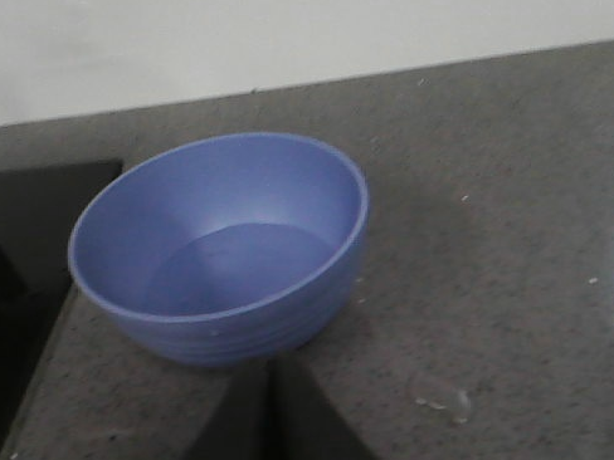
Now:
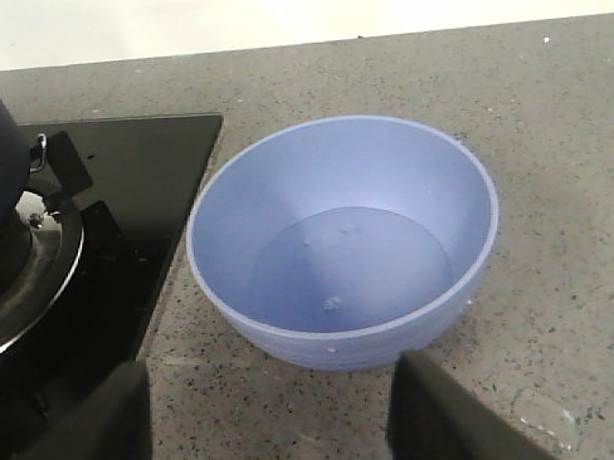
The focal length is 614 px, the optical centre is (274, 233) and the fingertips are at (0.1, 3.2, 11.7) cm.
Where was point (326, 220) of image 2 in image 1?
[221, 236]
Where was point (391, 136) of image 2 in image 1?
[273, 150]
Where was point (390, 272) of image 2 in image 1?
[278, 270]
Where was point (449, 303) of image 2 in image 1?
[325, 279]
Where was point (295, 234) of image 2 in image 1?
[191, 250]
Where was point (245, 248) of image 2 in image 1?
[139, 264]
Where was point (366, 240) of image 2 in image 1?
[260, 250]
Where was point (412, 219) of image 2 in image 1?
[300, 227]
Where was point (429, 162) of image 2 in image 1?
[308, 170]
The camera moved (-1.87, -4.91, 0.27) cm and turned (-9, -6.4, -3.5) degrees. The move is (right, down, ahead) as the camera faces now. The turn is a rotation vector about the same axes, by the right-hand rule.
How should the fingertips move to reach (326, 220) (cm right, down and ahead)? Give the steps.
In image 1: (221, 236)
Lens distortion: small
Without the rotation = (221, 236) rotated by (9, 6.4, 3.5) degrees = (292, 138)
Shift in y = 138 - 220 = -82 px
Pixels from centre = 138 - 233 = -95 px
Depth = (focal length · move down - pixels from centre · move ahead) / shift = (614 · (-4.91) - (-95) · 0.27) / (-82) = (-3014.74 - (-25.65)) / (-82) = -2989.09 / (-82) = 36.5 cm
Right of the camera = (x - centre x) · depth / focal length = (326 - 274) · 36.5 / 614 = 3.1 cm
Down from the camera = (y - centre y) · depth / focal length = (220 - 233) · 36.5 / 614 = -0.8 cm
From the fingertips = (right, down, depth) - fingertips = (3.1, -0.8, 36.5) - (0.1, 3.2, 11.7) = (3.0, -4.0, 24.8) cm
Between the fingers? no
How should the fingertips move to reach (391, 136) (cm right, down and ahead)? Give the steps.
In image 1: (273, 150)
Lens distortion: small
Without the rotation = (273, 150) rotated by (9, 6.4, 3.5) degrees = (351, 50)
Shift in y = 50 - 136 = -86 px
Pixels from centre = 50 - 233 = -183 px
Depth = (focal length · move down - pixels from centre · move ahead) / shift = (614 · (-4.91) - (-183) · 0.27) / (-86) = (-3014.74 - (-49.41)) / (-86) = -2965.33 / (-86) = 34.5 cm
Right of the camera = (x - centre x) · depth / focal length = (391 - 274) · 34.5 / 614 = 6.6 cm
Down from the camera = (y - centre y) · depth / focal length = (136 - 233) · 34.5 / 614 = -5.5 cm
From the fingertips = (right, down, depth) - fingertips = (6.6, -5.5, 34.5) - (0.1, 3.2, 11.7) = (6.5, -8.7, 22.8) cm
Between the fingers? no
